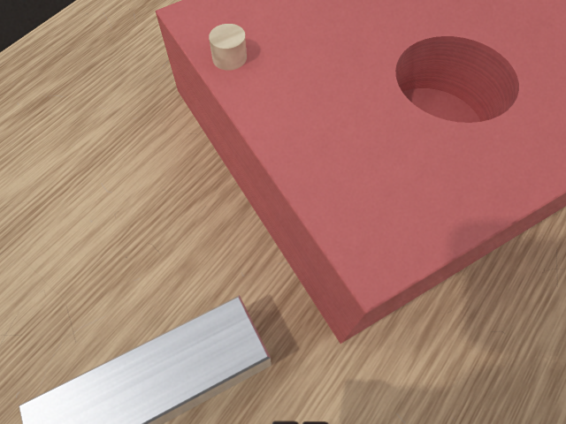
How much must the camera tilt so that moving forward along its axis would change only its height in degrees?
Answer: 28 deg.
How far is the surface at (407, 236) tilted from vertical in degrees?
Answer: 90 deg.
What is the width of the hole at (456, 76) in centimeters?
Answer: 4 cm.
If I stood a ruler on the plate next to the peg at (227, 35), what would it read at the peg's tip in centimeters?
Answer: 1 cm.
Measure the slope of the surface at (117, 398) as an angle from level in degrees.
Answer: 0 deg.
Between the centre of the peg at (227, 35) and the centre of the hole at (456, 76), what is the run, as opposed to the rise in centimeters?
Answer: 8 cm.
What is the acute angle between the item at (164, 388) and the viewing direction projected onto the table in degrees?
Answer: 59 deg.
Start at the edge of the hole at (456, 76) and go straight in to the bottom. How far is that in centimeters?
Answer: 3 cm.
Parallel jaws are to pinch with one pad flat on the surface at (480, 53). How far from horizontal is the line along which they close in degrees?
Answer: 0 deg.
